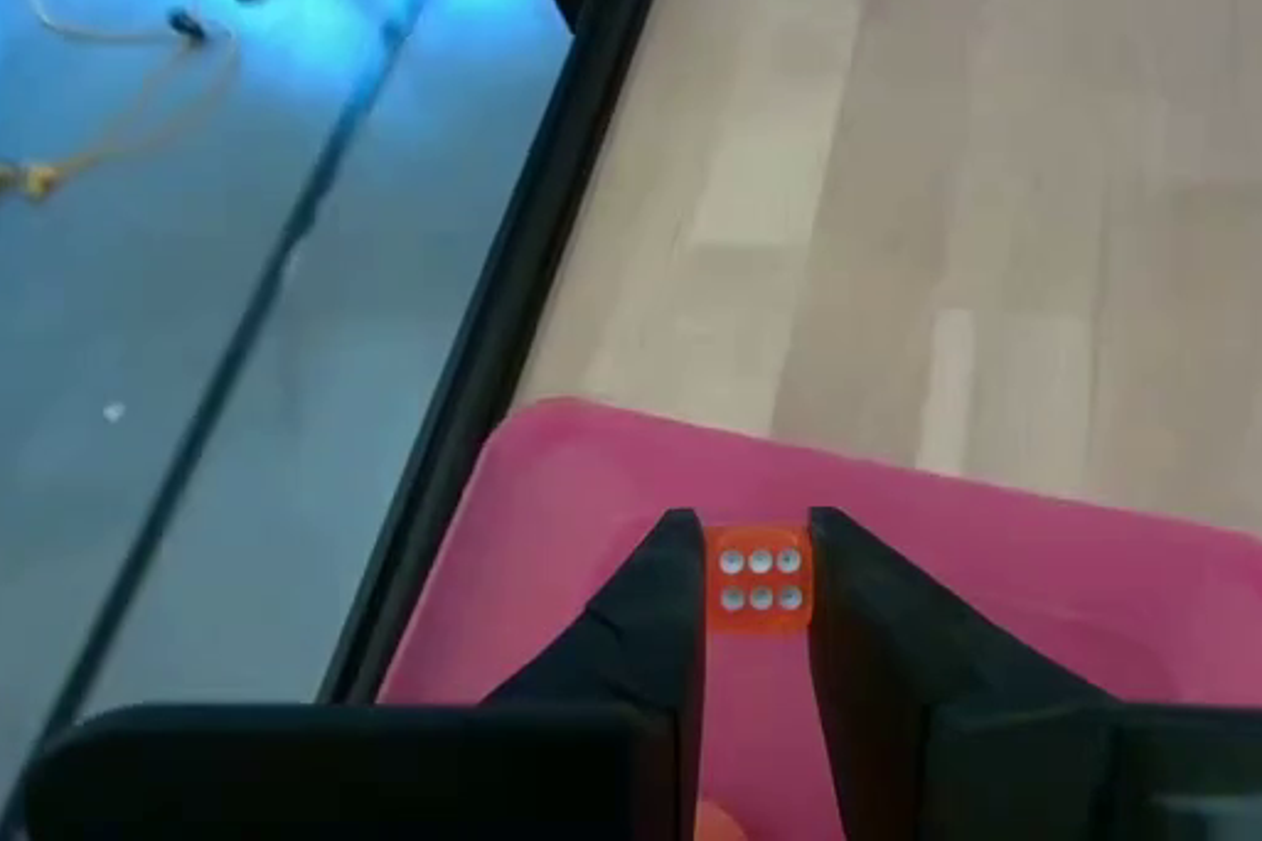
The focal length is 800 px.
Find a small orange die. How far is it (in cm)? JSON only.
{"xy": [758, 579], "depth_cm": 9.5}
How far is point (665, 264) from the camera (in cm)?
31.8
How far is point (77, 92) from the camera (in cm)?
232.6
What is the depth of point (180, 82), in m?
2.177
